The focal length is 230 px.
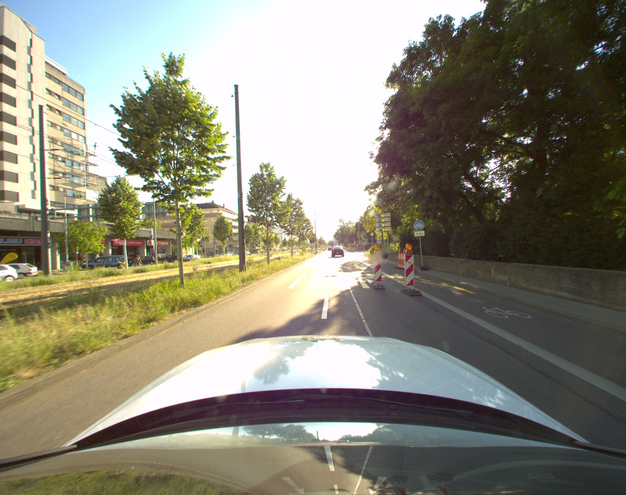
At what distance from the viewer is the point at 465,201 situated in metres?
14.3

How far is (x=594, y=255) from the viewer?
6.47m

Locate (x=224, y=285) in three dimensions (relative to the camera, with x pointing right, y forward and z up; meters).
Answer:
(-3.20, 8.08, -1.34)

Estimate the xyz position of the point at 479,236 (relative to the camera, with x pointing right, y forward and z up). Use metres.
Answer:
(7.64, 11.03, 0.46)

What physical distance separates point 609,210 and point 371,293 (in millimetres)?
6567

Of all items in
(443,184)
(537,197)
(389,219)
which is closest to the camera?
(537,197)

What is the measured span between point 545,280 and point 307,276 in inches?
366

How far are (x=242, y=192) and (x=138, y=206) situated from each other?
1140cm

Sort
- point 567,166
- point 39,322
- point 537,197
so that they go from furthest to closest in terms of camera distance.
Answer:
point 537,197
point 567,166
point 39,322

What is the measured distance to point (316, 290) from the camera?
847 cm

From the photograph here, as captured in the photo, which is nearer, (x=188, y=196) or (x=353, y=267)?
(x=188, y=196)

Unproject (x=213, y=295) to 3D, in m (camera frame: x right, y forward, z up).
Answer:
(-3.00, 6.79, -1.43)

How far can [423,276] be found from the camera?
12.0 metres

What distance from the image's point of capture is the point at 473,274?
9734mm

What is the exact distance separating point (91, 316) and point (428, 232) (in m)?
17.3

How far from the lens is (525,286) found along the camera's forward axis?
23.0 feet

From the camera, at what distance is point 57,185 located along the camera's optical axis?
41.5 meters

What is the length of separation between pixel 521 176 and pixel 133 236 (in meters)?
23.5

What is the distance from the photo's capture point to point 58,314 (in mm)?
5193

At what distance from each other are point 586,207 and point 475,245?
4.81 meters

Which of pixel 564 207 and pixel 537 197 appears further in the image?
pixel 537 197

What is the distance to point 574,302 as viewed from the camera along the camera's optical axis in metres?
5.52
